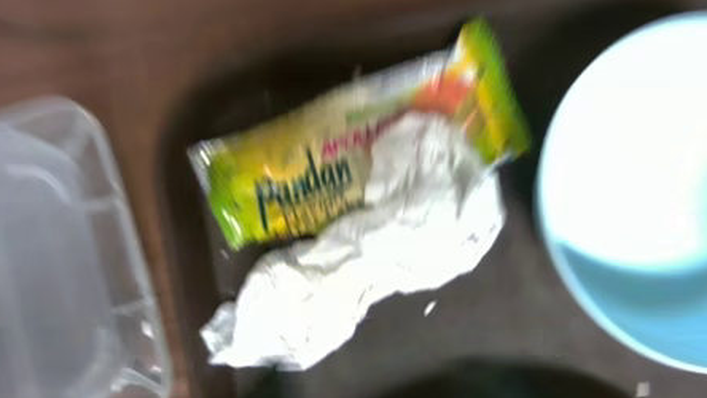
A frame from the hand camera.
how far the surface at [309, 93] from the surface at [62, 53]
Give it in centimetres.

11.7

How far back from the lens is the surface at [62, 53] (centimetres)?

24.0

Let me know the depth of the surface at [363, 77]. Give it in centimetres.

22.7

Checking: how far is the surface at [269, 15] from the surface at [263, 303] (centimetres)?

12.9

